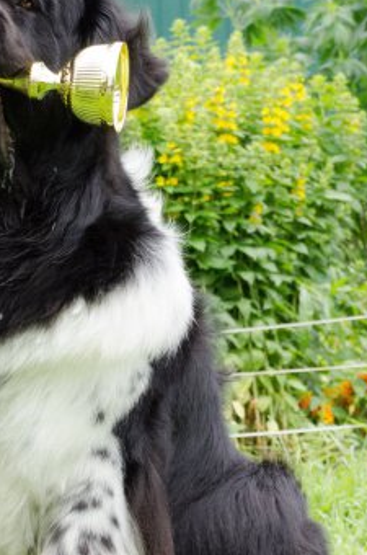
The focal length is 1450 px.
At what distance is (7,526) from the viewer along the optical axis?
3.10 m

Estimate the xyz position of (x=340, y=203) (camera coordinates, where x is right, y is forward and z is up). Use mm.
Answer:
(667, 6252, 318)

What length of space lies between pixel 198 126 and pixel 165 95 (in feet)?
0.77

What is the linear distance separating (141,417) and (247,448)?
272 cm

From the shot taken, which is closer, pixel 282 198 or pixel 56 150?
pixel 56 150

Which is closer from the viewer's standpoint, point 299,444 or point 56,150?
point 56,150

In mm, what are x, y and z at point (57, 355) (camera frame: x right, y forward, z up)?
(-261, 3015, -161)

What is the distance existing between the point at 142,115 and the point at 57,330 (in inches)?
117

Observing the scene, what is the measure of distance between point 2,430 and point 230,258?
284 centimetres

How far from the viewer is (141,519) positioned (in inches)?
122

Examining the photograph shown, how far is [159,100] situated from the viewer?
5922 millimetres

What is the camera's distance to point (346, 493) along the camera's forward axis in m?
5.11

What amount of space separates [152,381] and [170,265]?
0.89 ft

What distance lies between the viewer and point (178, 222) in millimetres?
5738

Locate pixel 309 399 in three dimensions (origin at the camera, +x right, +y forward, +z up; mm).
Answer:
(512, 6022, -496)

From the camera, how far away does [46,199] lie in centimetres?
317

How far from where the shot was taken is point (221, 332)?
548 cm

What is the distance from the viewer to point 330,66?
22.9 ft

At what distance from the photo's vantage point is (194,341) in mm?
3356

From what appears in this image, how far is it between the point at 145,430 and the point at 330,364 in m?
3.11
